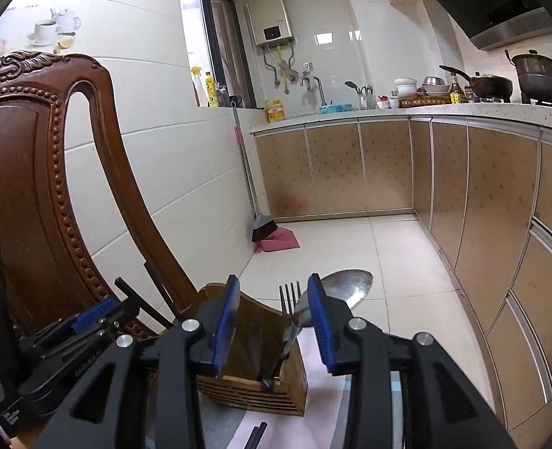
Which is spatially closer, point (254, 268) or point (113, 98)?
point (113, 98)

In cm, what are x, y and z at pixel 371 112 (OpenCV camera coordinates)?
(65.8, -77.3, 136.7)

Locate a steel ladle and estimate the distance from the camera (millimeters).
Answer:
[338,291], 152 millimeters

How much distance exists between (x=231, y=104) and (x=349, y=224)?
1204 mm

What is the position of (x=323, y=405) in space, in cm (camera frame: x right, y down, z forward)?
(6.6, 24.9, 24.2)

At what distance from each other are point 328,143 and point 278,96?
0.86 meters

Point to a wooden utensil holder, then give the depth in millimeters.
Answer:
[256, 385], 191 millimeters

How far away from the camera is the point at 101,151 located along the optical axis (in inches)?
10.32

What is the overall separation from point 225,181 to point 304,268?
0.67 metres

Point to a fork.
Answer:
(288, 310)

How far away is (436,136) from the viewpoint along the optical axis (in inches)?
36.58

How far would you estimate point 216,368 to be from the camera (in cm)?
6.3

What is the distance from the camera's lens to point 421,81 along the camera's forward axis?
1.27m

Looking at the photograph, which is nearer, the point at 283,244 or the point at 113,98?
the point at 113,98

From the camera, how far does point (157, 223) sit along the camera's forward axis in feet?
2.49

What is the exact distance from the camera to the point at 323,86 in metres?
1.82

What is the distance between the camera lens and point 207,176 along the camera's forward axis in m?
1.08

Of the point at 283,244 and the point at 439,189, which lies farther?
the point at 283,244

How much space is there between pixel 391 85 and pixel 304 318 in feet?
6.22

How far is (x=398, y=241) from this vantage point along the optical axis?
1.33 metres
